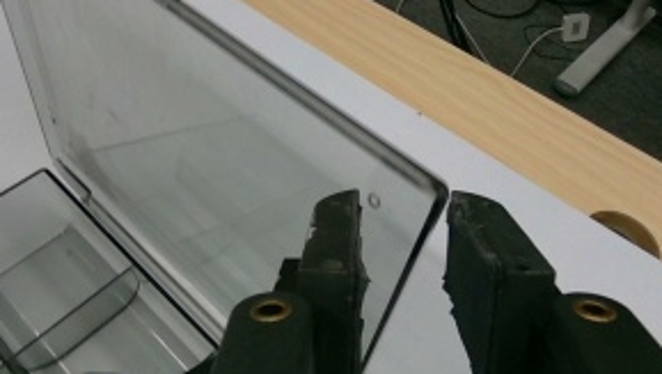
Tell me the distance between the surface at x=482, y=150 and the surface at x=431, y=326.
0.122 m

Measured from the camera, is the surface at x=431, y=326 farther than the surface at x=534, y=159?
nope

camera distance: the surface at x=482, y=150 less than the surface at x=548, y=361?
nope

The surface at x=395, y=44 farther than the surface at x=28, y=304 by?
0.153 m

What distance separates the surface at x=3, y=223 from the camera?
0.241 m

